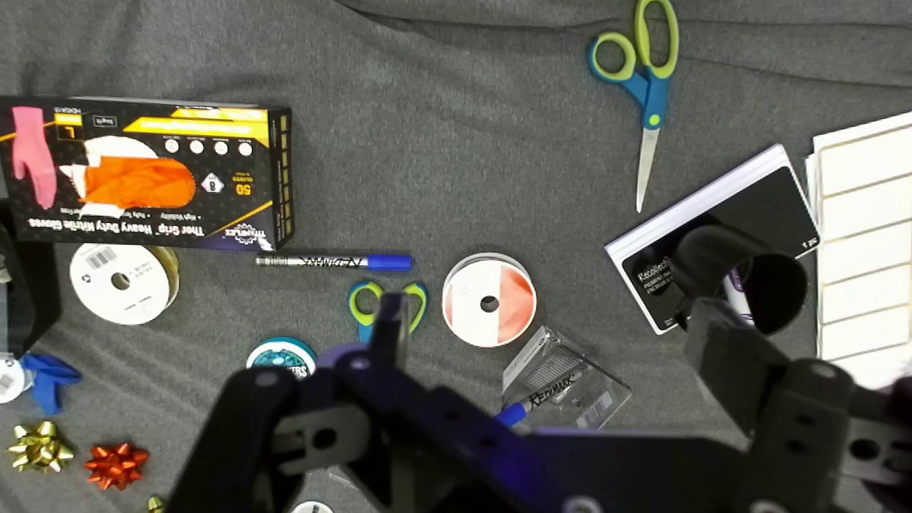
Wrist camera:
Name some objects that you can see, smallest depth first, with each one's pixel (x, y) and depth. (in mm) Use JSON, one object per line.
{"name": "black cup", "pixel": [774, 284], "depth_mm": 483}
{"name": "scissors", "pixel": [650, 90], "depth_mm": 505}
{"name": "blue marker", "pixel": [514, 413], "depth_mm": 537}
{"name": "ribbon spool", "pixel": [121, 284], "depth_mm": 552}
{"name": "blue marker", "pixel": [387, 263], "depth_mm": 554}
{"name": "ribbon spool", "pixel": [489, 300], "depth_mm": 565}
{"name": "scissors", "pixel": [365, 321], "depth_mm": 584}
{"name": "clear plastic case", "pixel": [566, 388], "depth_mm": 605}
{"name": "red gift bow", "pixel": [120, 467], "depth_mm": 632}

